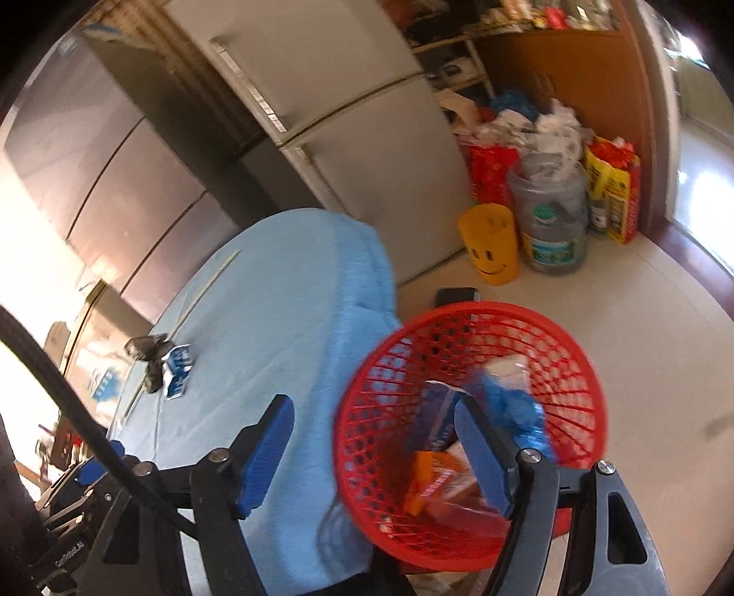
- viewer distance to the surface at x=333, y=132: 66.6 centimeters
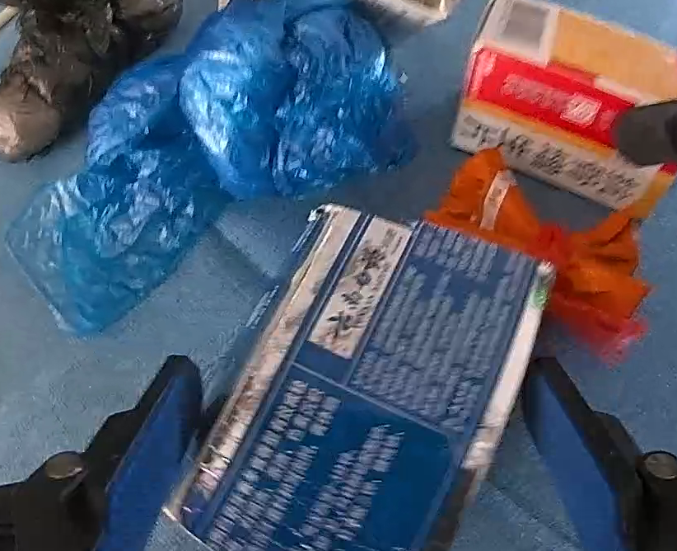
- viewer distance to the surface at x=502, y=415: 9.4 centimeters
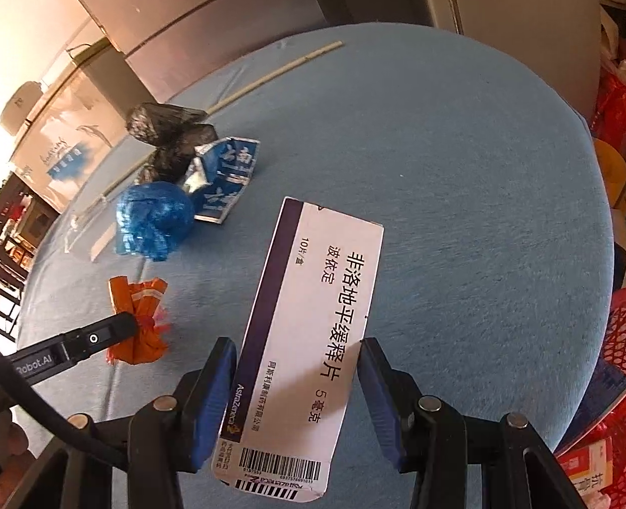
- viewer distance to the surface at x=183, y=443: 6.2 centimeters
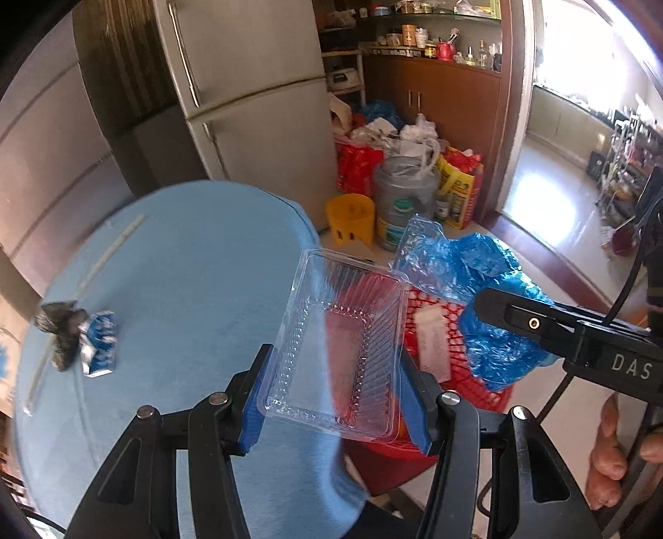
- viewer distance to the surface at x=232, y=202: 40.5 centimeters
